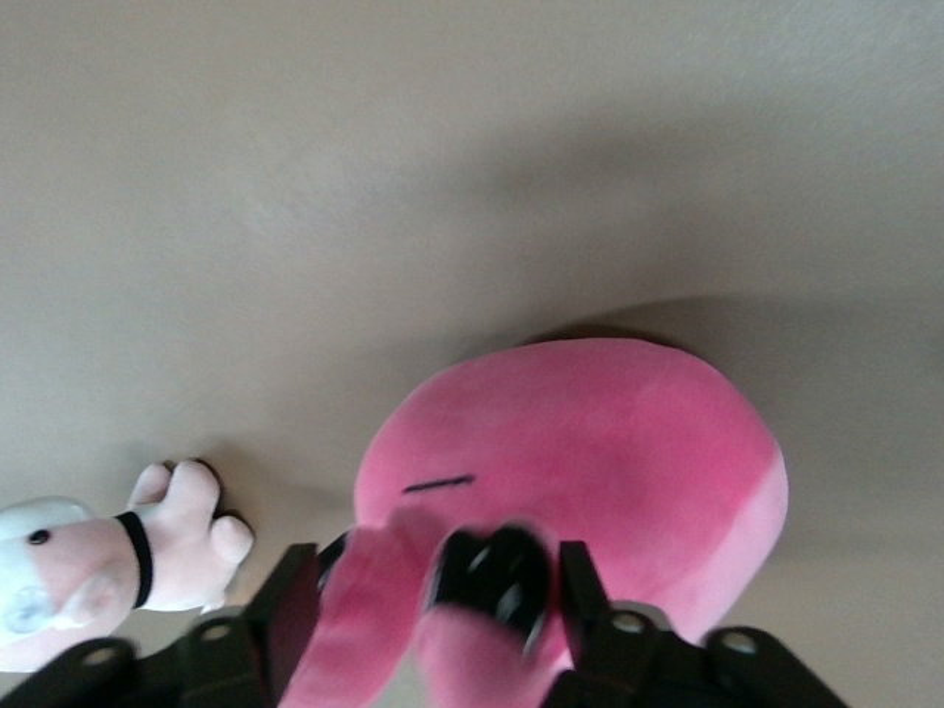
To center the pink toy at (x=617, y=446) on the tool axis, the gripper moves 57 mm right and 28 mm up.
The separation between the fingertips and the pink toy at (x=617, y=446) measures 68 mm.
